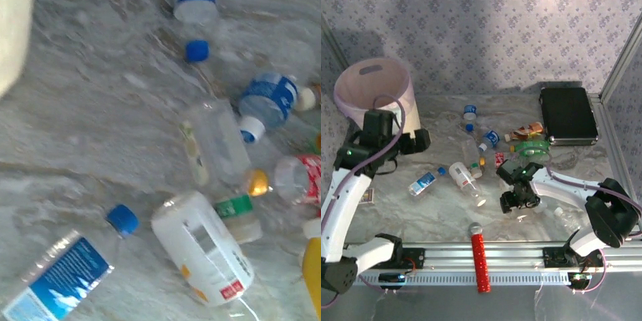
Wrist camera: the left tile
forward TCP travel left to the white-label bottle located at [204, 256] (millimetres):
167
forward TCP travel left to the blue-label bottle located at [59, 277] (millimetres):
136
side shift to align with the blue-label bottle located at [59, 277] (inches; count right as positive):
-2.7
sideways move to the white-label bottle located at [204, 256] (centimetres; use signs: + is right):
6.6
